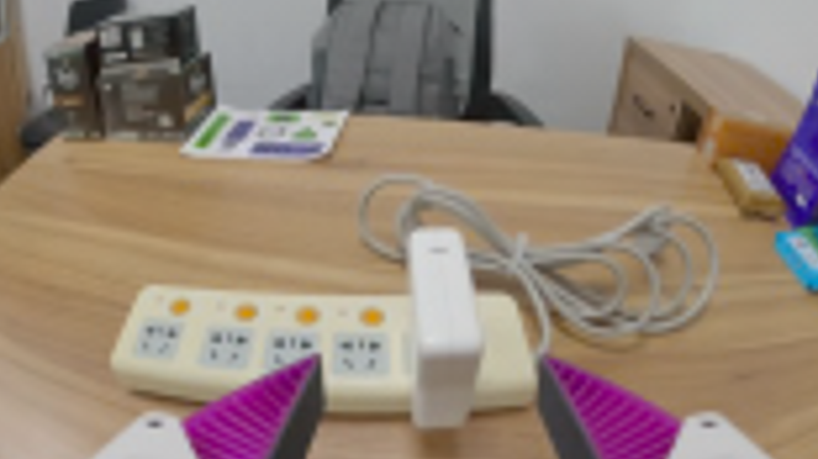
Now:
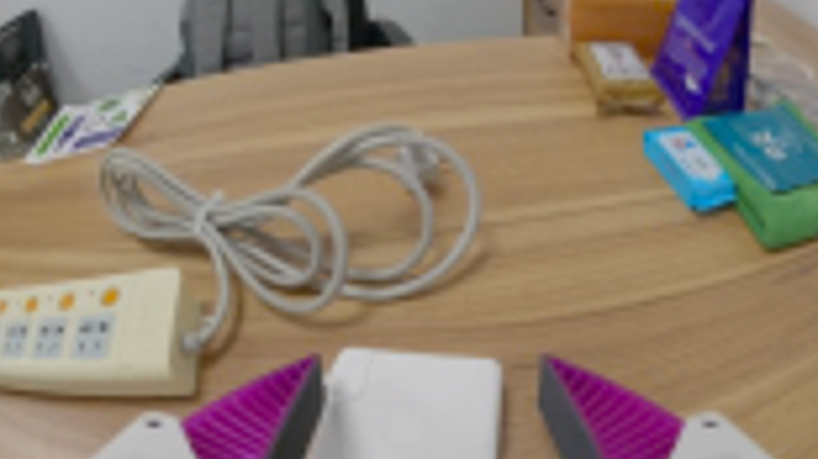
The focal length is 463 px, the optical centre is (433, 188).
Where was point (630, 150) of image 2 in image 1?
[767, 245]
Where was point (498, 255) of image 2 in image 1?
[711, 308]
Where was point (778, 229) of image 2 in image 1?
out of view
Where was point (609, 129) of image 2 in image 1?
[751, 227]
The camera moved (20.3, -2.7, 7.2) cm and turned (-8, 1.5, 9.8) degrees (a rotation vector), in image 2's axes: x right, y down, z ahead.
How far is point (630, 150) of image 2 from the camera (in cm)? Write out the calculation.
In image 1: (767, 245)
Lens distortion: too large to triangulate
Depth by eye ≈ 35.6 cm
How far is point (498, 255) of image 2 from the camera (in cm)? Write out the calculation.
In image 1: (711, 308)
Lens distortion: too large to triangulate
Depth by eye ≈ 28.3 cm
